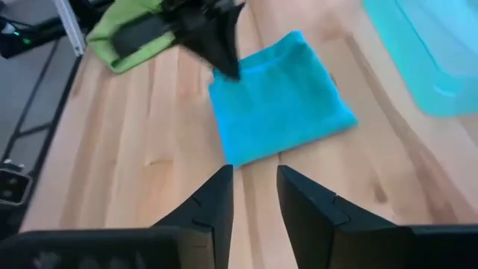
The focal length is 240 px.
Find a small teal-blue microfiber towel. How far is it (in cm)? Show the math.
Location: (281, 108)
Opposite edges: (216, 116), (330, 76)
Apparent span = sqrt((330 - 216)**2 + (116 - 76)**2) = 121 px
Actual span ~ 14.4 cm
Depth = focal length * actual span / apparent span = 240 * 14.4 / 121 = 28.6 cm
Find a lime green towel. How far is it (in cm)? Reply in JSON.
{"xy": [125, 10], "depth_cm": 47.9}
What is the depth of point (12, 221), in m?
0.337
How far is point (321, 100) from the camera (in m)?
0.269
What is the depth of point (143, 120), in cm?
36.5
